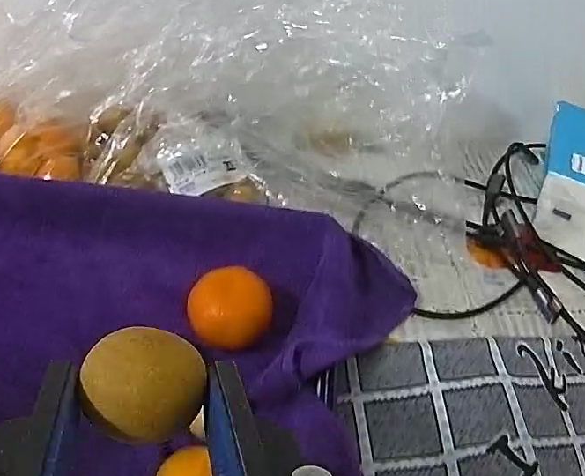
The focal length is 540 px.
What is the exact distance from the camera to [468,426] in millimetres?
254

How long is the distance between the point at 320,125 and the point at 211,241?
0.415ft

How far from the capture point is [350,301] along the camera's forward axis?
10.76 inches

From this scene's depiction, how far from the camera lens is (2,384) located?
23.1 cm

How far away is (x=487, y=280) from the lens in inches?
13.31

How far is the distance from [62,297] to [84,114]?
152mm

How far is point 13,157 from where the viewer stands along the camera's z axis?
32.6cm

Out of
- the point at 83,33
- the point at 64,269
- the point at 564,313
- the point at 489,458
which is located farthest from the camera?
the point at 83,33

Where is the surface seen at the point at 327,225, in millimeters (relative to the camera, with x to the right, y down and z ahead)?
(20, -7, 305)

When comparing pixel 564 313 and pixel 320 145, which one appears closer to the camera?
pixel 564 313

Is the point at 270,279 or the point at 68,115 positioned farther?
the point at 68,115

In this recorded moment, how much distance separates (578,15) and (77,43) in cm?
42.9

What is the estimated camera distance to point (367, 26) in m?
0.334

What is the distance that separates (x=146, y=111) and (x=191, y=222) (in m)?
0.095

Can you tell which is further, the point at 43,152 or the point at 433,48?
the point at 43,152

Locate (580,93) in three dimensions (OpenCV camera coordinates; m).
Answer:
(0.289, -0.133, 0.463)

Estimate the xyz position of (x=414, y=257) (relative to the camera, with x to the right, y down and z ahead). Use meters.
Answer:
(0.079, 0.012, 0.344)

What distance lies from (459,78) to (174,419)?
0.338 m

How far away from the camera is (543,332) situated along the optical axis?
1.016 ft

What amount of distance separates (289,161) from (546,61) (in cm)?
27.9

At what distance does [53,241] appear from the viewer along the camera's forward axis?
0.308m

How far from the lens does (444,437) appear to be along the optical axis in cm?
25.0

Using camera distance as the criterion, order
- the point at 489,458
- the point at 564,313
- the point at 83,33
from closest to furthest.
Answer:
the point at 489,458 < the point at 564,313 < the point at 83,33
